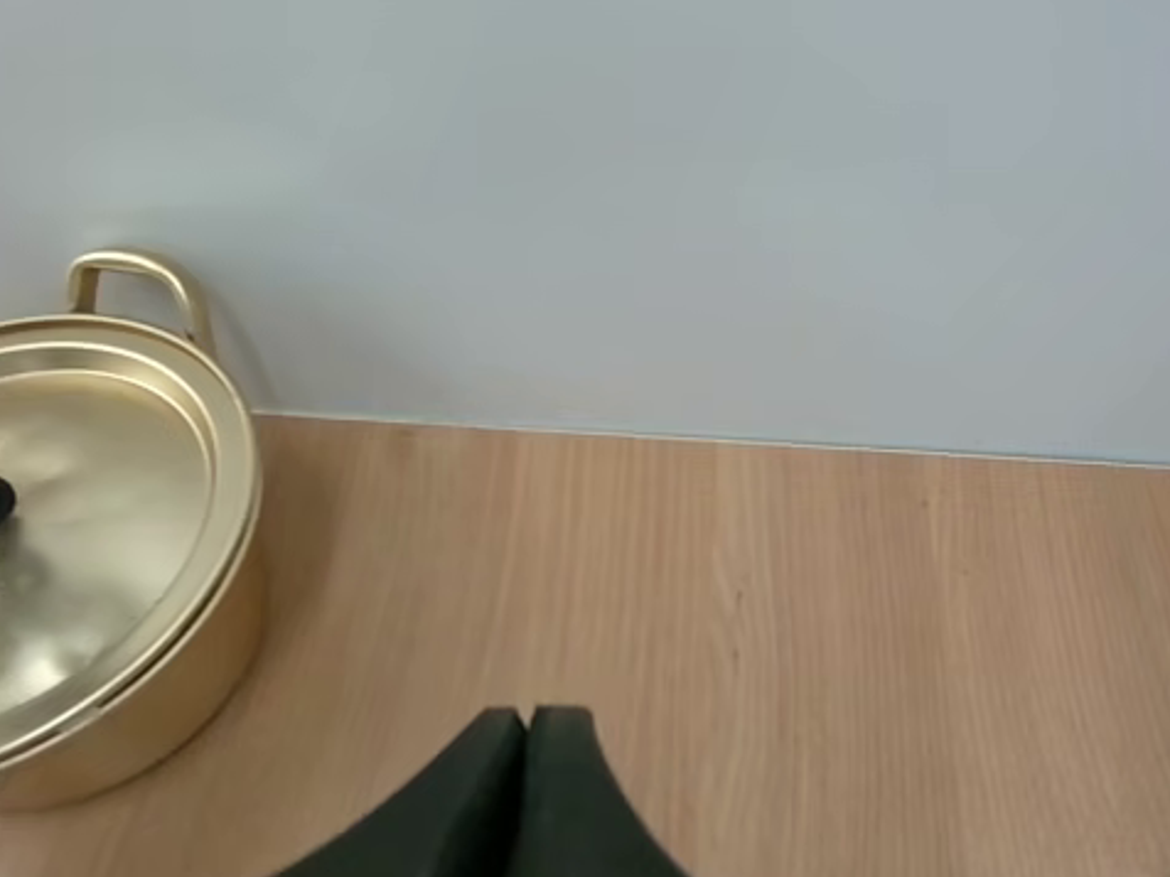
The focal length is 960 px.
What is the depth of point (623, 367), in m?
0.37
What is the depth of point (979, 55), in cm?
25.4
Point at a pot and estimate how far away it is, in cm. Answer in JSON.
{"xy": [72, 630], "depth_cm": 26.5}
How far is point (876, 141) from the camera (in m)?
0.28
